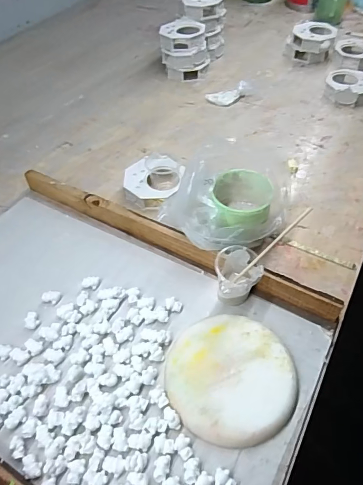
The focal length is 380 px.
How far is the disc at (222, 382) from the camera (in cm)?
48.4
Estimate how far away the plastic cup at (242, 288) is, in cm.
55.3
